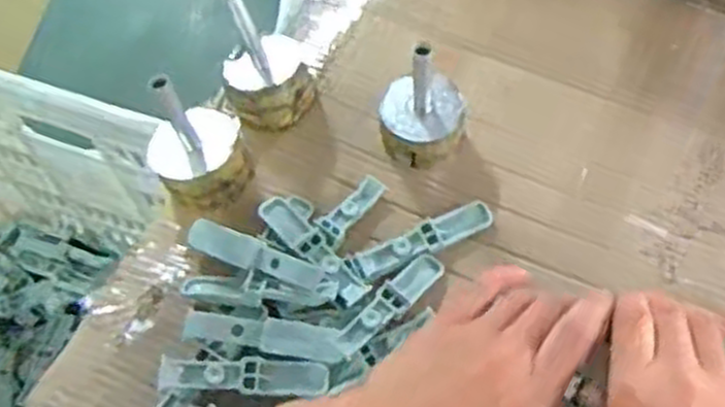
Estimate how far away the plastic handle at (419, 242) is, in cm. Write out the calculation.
Opposite edges: (351, 275), (489, 209)
True span ≈ 10.6 cm
Apparent span = sqrt((489 - 351)^2 + (275 - 209)^2) = 153 px
Focal length ≈ 820 px
Distance from the camera = focal length * true span / apparent span = 820 * 10.6 / 153 = 56.8 cm
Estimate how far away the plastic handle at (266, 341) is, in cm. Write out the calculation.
Opposite edges: (183, 325), (350, 349)
True span ≈ 10.5 cm
Apparent span = sqrt((350 - 183)^2 + (349 - 325)^2) = 169 px
Distance from the camera = focal length * true span / apparent span = 820 * 10.5 / 169 = 50.9 cm
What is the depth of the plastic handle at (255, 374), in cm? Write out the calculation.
Opposite edges: (159, 371), (330, 380)
True span ≈ 10.4 cm
Apparent span = sqrt((330 - 159)^2 + (380 - 371)^2) = 171 px
Distance from the camera = focal length * true span / apparent span = 820 * 10.4 / 171 = 49.9 cm
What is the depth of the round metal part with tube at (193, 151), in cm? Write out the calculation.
Opposite edges: (172, 82), (172, 197)
True span ≈ 8.1 cm
Apparent span = 197 - 82 = 115 px
Distance from the camera = focal length * true span / apparent span = 820 * 8.1 / 115 = 57.8 cm
